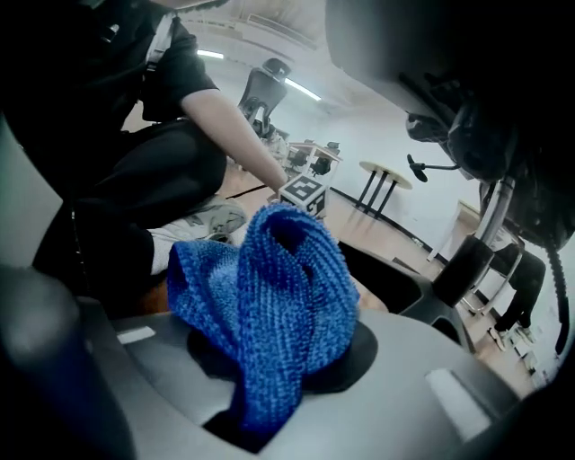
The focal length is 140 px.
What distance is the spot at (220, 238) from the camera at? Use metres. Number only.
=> 0.30
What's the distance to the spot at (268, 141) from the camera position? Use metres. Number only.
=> 1.94
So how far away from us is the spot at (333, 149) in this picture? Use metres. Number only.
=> 3.02
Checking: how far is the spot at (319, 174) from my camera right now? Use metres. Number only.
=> 3.19
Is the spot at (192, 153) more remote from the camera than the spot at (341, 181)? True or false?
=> False
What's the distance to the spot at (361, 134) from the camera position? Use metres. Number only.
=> 2.46
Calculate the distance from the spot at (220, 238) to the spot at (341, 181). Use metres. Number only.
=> 3.08
